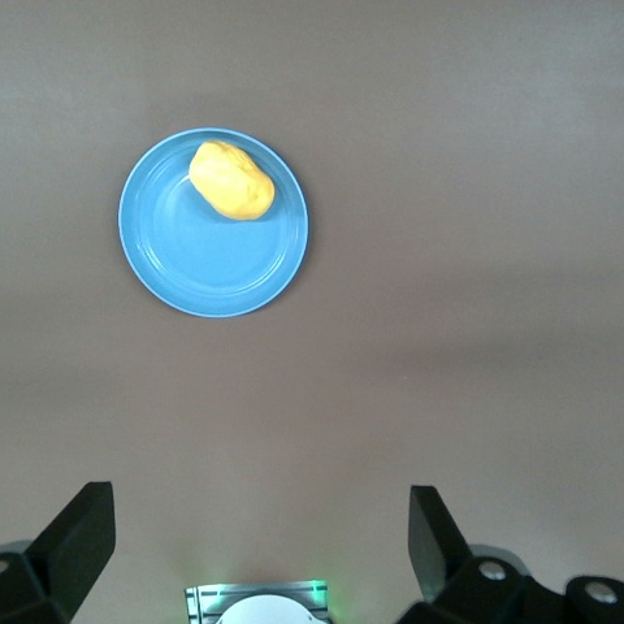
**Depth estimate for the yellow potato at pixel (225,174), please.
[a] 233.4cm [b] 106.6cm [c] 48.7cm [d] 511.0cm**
c

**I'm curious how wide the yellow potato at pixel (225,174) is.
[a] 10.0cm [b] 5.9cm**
b

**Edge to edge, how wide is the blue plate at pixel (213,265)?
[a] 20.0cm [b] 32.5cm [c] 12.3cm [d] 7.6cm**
a

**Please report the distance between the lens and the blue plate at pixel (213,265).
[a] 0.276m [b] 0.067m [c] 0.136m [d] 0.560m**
d

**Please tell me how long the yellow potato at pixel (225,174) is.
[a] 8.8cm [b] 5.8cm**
a

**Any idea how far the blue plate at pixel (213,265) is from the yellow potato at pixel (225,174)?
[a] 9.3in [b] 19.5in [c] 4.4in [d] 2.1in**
c

